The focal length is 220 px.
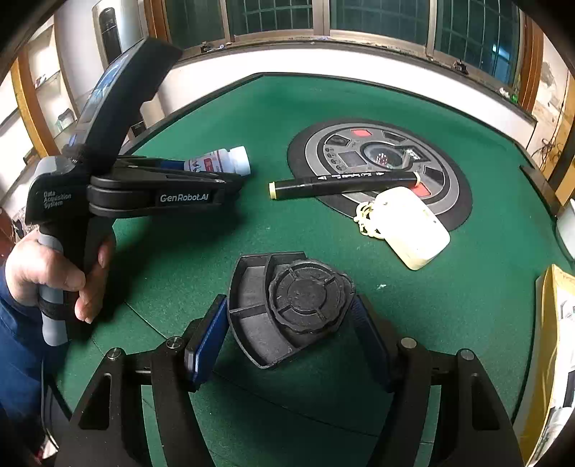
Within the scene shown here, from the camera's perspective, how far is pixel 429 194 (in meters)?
0.188

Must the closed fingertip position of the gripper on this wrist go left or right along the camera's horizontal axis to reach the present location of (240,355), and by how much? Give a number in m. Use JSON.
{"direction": "left", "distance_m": 0.029}

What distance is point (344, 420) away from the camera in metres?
0.091

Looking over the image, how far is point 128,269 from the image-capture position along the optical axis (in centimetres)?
15.6

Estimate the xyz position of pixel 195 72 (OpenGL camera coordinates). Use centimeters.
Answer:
(-66.1, 122.5, -112.4)

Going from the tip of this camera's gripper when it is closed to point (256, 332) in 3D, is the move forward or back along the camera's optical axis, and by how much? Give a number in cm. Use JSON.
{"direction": "back", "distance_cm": 2.5}

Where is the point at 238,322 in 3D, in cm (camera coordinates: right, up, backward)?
(-2.6, -4.1, -10.7)

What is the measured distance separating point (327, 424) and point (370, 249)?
12.2 centimetres

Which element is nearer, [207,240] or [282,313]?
[282,313]

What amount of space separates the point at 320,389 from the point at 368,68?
4.313 feet

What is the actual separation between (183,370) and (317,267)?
0.086 metres

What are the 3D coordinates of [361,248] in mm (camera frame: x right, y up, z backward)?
(54, -4, -157)

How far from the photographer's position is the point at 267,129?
281 millimetres

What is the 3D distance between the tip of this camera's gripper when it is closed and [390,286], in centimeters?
6.9

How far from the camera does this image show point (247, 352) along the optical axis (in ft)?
0.310

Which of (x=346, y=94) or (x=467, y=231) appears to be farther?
(x=346, y=94)

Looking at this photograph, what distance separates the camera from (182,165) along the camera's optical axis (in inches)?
7.46

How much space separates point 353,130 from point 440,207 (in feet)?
0.531

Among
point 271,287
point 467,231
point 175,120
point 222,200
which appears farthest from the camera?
point 175,120

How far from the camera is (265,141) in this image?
259 mm

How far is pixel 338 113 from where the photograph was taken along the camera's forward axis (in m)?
0.312

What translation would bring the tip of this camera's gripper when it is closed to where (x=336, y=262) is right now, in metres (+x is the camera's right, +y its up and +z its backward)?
(0.032, 0.023, -0.022)

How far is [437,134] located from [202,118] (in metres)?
0.424

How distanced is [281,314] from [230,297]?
0.093 feet

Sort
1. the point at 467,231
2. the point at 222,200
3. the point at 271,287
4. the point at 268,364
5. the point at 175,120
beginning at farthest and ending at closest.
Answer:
the point at 175,120 > the point at 467,231 > the point at 222,200 > the point at 271,287 > the point at 268,364

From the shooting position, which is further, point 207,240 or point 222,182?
point 207,240

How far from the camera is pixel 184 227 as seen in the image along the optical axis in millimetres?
180
